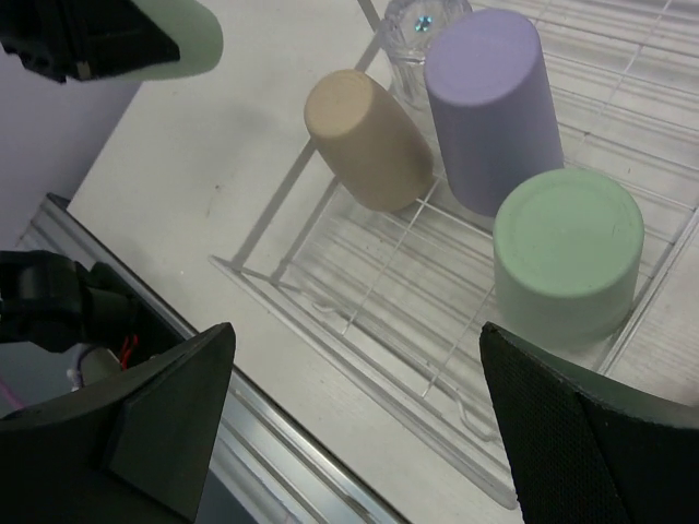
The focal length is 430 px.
Query: Where would you grab the lavender tumbler, its right or left side, to pull it in toward the middle of the image? Return JSON.
Result: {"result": "left"}
Query: Approaching the lavender tumbler to sweep it apart from the tan cup: come at it from the right or left, in camera terms? Return JSON.
Result: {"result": "left"}
